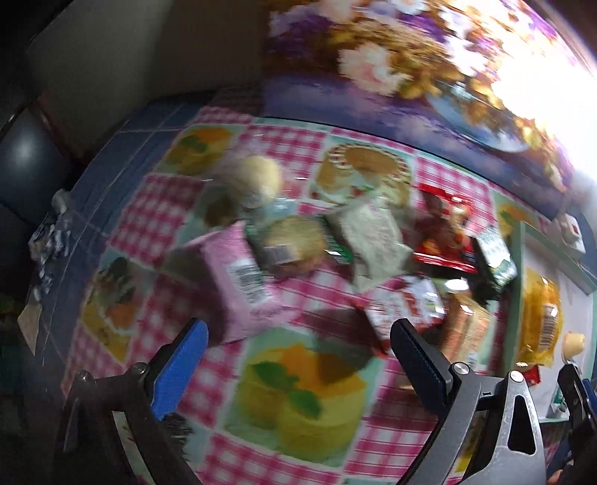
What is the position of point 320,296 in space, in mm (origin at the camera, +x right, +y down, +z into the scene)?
(20, 36, 200)

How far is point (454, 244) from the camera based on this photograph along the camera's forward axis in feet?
0.586

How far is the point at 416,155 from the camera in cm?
25.8

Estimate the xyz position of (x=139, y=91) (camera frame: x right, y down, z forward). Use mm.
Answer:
(-439, -456, 394)

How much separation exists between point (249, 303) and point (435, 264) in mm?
180

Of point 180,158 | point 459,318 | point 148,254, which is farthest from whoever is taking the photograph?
point 180,158

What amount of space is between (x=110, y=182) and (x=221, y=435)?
43.0 centimetres

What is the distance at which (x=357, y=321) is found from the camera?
18.9 centimetres

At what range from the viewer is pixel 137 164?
0.305m

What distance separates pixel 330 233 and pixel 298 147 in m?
0.137

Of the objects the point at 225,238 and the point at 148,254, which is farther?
the point at 148,254

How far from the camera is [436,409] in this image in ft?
0.186

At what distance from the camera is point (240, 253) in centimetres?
18.7

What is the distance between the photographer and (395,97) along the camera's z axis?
22.1 centimetres

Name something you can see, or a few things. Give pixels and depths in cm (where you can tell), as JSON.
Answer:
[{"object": "green packet", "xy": [496, 257]}, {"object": "whitish packet", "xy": [372, 238], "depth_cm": 19.8}, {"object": "red packet", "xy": [446, 231], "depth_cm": 17.6}, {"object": "pink packet", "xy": [238, 279], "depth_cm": 17.5}]

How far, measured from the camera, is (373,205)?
0.209 meters

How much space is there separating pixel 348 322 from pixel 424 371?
0.118 m

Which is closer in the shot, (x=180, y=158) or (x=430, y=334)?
(x=430, y=334)
